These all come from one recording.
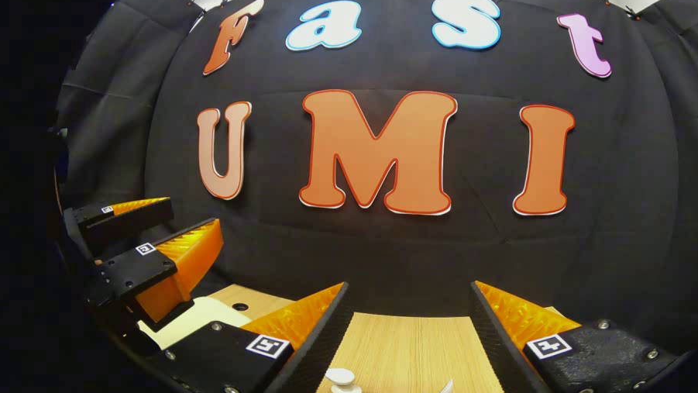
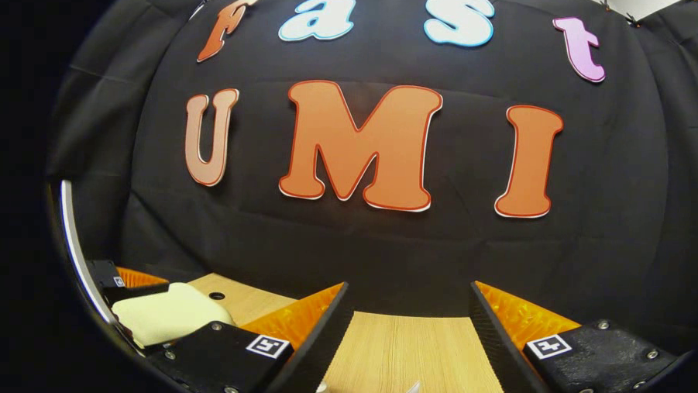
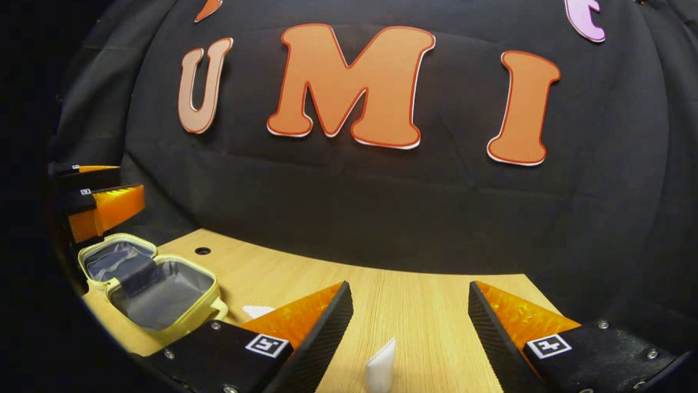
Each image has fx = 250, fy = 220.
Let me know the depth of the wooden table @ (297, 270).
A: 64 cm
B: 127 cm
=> A
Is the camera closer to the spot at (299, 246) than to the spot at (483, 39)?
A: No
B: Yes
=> A
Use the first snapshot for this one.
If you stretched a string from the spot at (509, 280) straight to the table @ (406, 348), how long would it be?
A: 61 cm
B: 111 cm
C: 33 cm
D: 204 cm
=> C
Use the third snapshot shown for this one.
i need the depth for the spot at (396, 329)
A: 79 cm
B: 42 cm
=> B
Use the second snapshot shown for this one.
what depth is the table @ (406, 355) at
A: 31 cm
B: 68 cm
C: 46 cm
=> C
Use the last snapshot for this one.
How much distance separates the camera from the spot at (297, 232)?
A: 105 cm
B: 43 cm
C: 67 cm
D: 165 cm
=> C
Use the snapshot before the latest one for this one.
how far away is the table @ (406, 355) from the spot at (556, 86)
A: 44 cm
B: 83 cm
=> B
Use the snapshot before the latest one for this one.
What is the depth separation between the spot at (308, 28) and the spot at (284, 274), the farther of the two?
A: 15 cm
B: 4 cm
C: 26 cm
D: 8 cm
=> A
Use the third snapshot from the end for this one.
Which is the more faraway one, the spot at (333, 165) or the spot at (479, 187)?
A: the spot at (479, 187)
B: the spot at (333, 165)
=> B
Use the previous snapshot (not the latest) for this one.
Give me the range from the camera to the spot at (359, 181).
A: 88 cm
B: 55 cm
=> B
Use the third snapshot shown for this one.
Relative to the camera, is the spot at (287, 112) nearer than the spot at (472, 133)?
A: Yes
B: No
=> B
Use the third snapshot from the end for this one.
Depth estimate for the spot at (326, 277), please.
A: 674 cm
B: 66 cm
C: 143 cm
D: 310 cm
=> B
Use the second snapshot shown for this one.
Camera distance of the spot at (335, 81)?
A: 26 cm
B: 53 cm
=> B
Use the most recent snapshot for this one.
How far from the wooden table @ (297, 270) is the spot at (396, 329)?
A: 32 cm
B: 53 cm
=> A
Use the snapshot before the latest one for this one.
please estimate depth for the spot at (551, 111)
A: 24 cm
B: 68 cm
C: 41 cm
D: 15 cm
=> C
